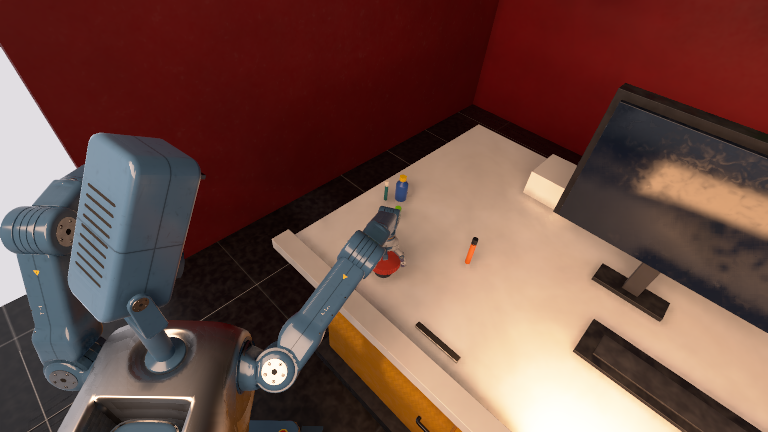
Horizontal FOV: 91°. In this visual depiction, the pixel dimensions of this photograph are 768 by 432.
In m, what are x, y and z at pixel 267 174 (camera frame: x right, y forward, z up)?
(-0.860, 2.796, 0.306)

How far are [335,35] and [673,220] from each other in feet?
7.32

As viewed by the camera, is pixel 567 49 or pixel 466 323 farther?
pixel 567 49

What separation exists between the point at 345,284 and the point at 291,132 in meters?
2.08

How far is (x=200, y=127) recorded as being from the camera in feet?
7.29

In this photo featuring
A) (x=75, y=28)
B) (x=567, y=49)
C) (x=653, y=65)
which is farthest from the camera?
(x=567, y=49)

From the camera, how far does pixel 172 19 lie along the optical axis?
182.4cm

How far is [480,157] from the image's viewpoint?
2.05 m

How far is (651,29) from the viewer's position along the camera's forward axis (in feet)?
10.04

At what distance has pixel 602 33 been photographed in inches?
130.30

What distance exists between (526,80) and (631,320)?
3.22m

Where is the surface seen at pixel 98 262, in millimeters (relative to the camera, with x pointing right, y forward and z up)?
(-428, 568, -70)

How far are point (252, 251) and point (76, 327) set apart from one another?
197.7 cm

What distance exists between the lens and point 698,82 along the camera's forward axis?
301.1cm

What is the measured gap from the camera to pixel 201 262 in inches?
104.32

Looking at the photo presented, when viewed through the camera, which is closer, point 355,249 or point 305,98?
point 355,249

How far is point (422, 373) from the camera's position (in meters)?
1.14

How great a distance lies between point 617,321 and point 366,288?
3.019 feet

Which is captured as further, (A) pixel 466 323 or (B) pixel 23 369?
(B) pixel 23 369

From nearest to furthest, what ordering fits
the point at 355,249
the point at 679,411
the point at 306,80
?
the point at 355,249
the point at 679,411
the point at 306,80

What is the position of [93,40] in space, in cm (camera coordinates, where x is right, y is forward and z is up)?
(-126.5, 165.0, 76.4)

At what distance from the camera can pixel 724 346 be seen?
1.33m

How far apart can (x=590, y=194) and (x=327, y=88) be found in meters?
2.02
